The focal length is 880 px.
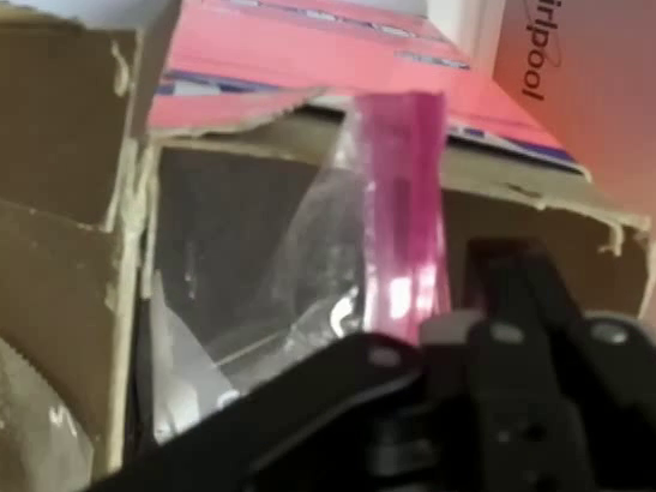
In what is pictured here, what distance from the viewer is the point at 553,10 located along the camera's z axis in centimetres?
32.8

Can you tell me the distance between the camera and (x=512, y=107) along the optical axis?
246 mm

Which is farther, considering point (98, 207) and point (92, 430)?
point (92, 430)

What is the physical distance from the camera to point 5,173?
0.178 m

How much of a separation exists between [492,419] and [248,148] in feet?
0.246

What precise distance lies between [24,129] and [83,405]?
57mm

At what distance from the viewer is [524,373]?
11.5 centimetres

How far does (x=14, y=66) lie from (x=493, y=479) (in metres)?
0.130

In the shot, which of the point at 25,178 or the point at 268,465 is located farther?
the point at 25,178

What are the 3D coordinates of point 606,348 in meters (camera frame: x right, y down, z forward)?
(0.039, 0.014, 0.124)

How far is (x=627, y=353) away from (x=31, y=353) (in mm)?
129

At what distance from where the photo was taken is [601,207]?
0.563 feet

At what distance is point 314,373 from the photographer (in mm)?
117

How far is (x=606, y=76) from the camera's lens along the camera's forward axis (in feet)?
1.021

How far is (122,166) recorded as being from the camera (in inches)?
5.95

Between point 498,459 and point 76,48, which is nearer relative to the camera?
point 498,459

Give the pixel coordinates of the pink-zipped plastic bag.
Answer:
(402,215)

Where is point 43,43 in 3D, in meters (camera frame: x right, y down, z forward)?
(-0.054, -0.039, 0.167)
